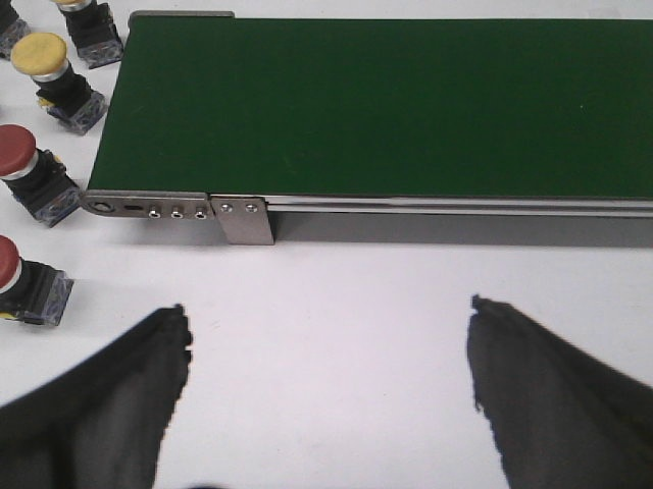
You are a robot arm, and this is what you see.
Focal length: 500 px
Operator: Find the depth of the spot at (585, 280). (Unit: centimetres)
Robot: Close to 35.2 centimetres.
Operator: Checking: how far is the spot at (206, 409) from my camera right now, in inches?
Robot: 12.6 inches, roughly.
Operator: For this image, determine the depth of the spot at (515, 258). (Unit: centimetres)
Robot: Looks like 36.1 centimetres.
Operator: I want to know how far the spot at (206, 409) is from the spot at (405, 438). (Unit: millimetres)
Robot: My estimate is 126 millimetres.
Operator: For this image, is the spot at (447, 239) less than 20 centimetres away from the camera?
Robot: no
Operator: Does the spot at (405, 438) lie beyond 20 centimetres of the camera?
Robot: yes
